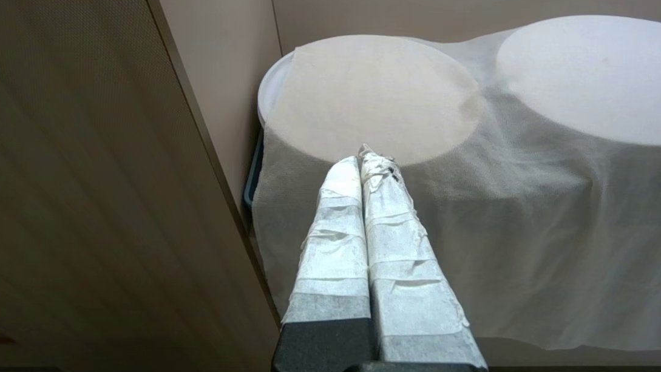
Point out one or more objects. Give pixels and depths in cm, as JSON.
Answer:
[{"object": "white cloth", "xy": [545, 223], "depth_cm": 37.3}]

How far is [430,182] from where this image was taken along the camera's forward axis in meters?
0.352

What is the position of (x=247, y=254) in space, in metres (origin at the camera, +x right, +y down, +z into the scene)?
(-0.085, 0.070, 0.398)

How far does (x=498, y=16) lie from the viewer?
572 mm

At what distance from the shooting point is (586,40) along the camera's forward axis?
1.499ft

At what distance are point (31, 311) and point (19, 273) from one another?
0.353ft

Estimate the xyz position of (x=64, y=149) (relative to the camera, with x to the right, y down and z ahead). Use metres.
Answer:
(-0.207, -0.028, 0.301)

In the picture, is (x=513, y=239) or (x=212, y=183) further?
(x=513, y=239)

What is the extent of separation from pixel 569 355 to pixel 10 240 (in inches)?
29.51

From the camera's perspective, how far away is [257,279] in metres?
0.431

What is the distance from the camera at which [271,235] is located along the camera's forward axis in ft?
1.275

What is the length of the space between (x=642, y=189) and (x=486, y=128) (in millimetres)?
146

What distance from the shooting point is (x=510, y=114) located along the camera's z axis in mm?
395

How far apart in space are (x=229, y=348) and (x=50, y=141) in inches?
15.64

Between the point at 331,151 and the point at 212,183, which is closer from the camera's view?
the point at 212,183

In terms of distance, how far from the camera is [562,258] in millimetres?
402

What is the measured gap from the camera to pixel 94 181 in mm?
326

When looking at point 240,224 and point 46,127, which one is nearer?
point 46,127
